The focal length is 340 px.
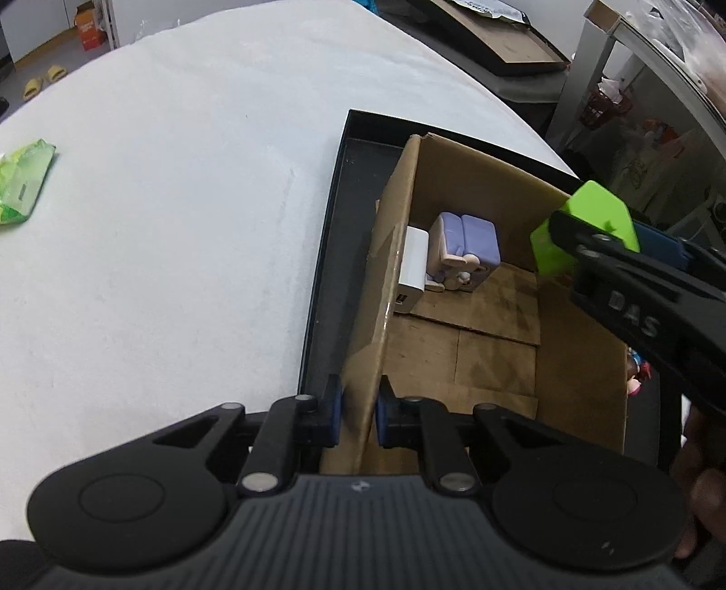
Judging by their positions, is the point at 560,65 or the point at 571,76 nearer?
the point at 571,76

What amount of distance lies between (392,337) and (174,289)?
0.510 feet

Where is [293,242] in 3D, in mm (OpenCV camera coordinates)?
(-48, -44, 240)

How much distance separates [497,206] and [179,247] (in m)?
0.229

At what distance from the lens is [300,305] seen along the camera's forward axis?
22.4 cm

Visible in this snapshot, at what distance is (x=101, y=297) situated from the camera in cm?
19.7

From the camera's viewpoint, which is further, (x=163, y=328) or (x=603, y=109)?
(x=603, y=109)

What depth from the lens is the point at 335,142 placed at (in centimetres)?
28.8

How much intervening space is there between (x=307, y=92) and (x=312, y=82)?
0.077 ft

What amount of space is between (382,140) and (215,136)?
159 millimetres

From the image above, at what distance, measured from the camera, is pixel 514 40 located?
0.542m

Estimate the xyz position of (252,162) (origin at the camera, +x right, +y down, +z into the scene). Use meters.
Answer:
(-0.092, -0.122, 0.264)

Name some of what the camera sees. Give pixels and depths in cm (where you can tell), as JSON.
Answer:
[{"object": "open cardboard box", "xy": [494, 345], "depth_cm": 23.4}, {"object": "lime green hexagonal block", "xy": [600, 206], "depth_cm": 13.8}, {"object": "white-covered table", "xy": [181, 218], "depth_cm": 23.3}, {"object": "black tray", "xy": [336, 190]}, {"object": "white charger", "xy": [414, 267], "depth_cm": 19.9}, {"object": "purple-and-white toy", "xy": [465, 252], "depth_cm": 20.6}]

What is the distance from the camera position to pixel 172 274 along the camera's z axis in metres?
0.214

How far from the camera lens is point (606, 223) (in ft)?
0.444

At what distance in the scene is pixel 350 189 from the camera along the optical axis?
0.267m

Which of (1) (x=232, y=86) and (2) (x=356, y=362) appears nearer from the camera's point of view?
(2) (x=356, y=362)

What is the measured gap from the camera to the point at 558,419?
187mm
